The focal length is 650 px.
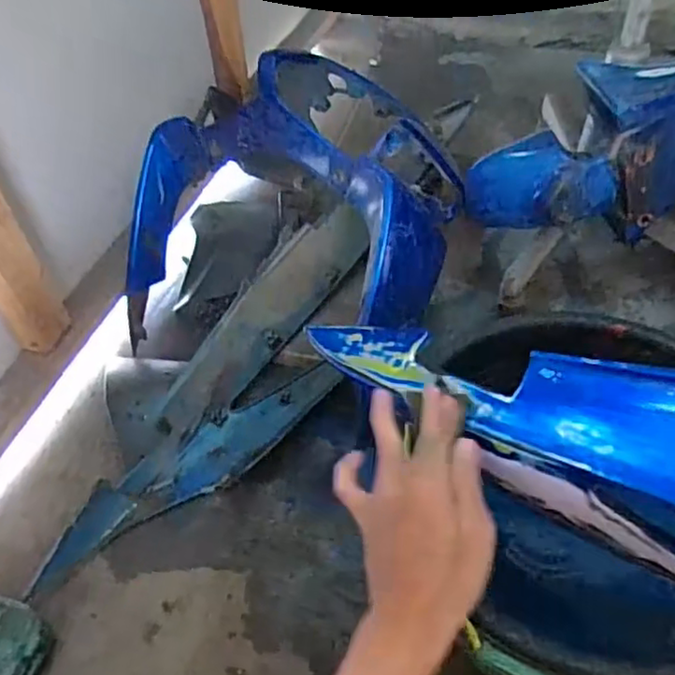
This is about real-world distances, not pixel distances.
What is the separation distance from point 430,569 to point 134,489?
1.631ft

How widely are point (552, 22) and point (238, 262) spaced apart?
3.510 feet

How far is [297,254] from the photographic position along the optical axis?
94.7 cm

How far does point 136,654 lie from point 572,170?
747 millimetres

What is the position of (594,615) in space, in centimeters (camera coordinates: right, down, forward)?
(22.7, 24.6, 57.9)

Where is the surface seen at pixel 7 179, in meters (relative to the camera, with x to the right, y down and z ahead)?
(-0.400, -0.193, 0.795)

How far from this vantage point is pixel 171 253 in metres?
1.121

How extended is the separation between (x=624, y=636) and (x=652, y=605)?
3.6 cm

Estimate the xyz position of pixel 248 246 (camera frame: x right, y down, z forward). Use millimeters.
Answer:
(-139, -142, 1021)

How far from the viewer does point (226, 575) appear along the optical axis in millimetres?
734

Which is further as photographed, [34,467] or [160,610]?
[34,467]

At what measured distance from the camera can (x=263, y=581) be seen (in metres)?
0.727

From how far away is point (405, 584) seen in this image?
1.329 ft

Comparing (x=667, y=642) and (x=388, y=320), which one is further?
(x=388, y=320)

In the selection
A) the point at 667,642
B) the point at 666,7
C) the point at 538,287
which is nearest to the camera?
the point at 667,642

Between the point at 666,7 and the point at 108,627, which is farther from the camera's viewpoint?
the point at 666,7

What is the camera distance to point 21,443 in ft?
2.761

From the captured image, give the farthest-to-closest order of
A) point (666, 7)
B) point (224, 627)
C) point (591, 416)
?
point (666, 7) > point (224, 627) > point (591, 416)

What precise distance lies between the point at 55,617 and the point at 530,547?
503 mm

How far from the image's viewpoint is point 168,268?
1.118 m

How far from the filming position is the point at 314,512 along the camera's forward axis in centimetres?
78.0

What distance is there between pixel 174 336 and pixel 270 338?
197 millimetres

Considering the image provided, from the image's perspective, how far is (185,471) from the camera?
82.6 centimetres
